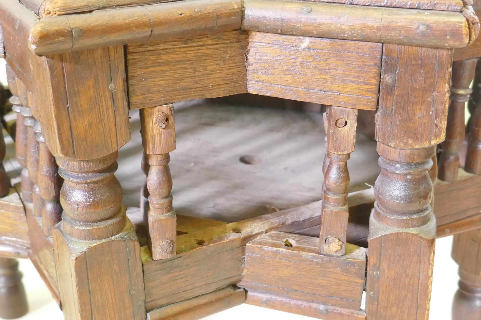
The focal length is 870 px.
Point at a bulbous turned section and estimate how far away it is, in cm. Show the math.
Location: (91, 197)
Edges: (85, 161), (97, 239)
Size in the image = √((97 - 85)² + (239 - 161)²) = 79 px
Real size ≈ 5.0 cm
Distance = focal length × real size / size in the image = 870 × 5.0 / 79 = 55.1 cm
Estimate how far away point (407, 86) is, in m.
0.536
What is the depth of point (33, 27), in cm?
48.2
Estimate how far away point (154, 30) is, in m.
0.510
